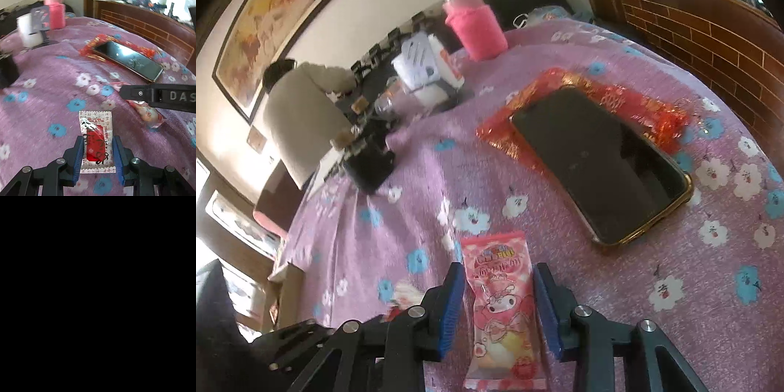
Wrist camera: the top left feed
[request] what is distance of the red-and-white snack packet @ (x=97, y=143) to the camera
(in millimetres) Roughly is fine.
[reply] 106 mm
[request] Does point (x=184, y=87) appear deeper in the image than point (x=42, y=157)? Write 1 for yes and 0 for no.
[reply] 0
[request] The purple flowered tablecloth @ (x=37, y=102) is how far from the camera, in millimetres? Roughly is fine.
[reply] 167 mm
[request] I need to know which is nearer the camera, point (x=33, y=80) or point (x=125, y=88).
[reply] point (x=125, y=88)
